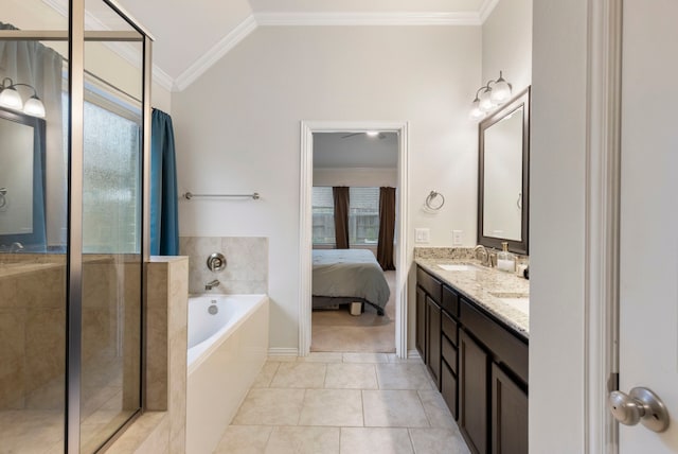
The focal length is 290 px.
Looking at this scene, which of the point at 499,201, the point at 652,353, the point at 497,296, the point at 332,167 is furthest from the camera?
the point at 332,167

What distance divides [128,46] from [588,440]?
1.85 meters

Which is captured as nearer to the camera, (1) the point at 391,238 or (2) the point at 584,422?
(2) the point at 584,422

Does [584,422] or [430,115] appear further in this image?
[430,115]

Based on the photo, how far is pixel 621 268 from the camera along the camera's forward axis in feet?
1.73

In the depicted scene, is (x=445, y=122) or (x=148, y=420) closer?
(x=148, y=420)

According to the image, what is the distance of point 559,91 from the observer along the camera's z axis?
66 centimetres

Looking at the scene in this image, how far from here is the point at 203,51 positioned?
8.23 ft

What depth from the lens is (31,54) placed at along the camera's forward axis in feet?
3.37

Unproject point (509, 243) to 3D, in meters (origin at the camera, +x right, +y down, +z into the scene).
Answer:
(1.23, 0.12, 2.13)

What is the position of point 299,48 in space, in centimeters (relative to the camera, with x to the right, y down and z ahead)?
(-35, -158, 261)

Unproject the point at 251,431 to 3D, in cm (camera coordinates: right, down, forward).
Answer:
(-51, 119, 172)

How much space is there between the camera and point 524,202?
1.93 m

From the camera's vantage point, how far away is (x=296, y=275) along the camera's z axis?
2627 mm

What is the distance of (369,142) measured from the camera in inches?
215

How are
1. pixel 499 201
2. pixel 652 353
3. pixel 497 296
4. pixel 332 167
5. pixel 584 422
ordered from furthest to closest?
pixel 332 167, pixel 499 201, pixel 497 296, pixel 584 422, pixel 652 353

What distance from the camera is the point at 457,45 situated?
102 inches

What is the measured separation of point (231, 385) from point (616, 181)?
2064 mm

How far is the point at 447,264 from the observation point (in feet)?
8.00

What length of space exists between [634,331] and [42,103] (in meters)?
1.68

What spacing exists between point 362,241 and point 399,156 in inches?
186

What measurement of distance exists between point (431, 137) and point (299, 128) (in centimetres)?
118

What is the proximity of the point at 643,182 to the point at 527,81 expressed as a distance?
6.19ft
